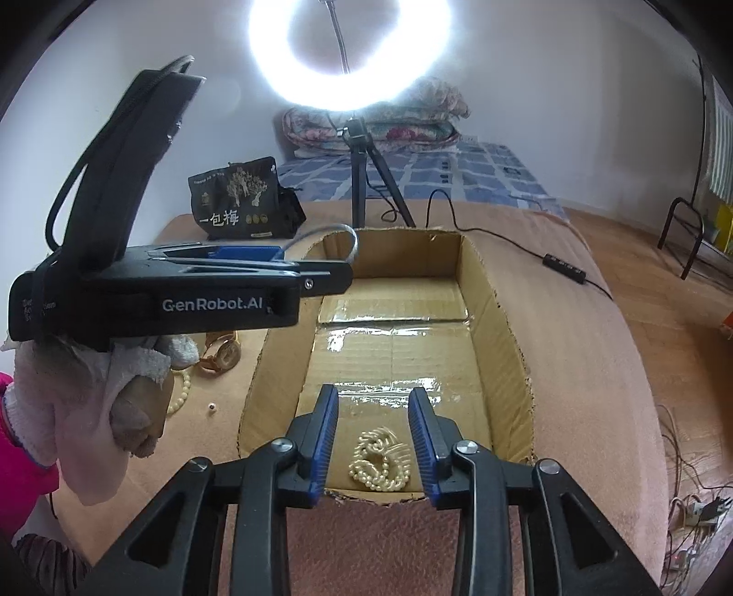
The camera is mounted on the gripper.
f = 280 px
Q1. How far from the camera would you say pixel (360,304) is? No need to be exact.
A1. Close to 30 centimeters.

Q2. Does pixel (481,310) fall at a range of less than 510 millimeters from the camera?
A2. yes

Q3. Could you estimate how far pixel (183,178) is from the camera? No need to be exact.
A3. 63 centimeters.

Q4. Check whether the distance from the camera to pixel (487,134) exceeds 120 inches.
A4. no

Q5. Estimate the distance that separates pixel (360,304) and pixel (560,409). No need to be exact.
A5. Somewhere around 23 centimeters.

